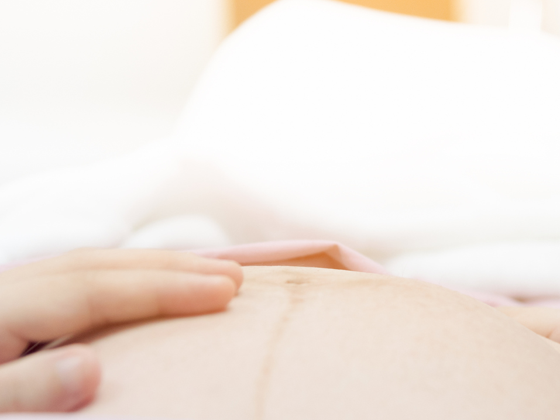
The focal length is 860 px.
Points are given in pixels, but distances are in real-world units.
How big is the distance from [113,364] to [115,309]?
0.10ft

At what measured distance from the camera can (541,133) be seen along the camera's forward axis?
789mm

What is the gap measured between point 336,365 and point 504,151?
0.45 m

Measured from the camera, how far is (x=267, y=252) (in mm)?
573

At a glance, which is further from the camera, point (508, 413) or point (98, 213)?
point (98, 213)

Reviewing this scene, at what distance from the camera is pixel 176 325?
43 centimetres

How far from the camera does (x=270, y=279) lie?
499mm

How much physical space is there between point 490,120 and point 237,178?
255 millimetres

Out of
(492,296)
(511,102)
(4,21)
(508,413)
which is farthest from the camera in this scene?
(4,21)

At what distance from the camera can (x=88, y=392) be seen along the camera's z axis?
36 centimetres

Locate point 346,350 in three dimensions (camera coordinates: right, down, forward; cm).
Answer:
(3, 6, 39)

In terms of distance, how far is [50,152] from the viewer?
2.24m

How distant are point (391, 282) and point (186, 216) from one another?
0.31 meters

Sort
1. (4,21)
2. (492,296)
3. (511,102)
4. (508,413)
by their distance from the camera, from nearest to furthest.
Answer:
(508,413) < (492,296) < (511,102) < (4,21)

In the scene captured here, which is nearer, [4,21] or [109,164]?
[109,164]

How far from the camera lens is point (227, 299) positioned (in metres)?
0.44

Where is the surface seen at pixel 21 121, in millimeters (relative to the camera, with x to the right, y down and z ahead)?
(-920, -318, 3175)

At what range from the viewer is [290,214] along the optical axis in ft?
2.31

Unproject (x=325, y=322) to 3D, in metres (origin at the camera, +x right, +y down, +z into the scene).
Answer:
(0.02, 0.06, 0.43)

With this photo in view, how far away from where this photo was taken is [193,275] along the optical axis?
435mm

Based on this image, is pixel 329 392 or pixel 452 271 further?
pixel 452 271

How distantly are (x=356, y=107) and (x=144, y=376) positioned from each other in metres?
0.51

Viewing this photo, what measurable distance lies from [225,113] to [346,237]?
219 millimetres
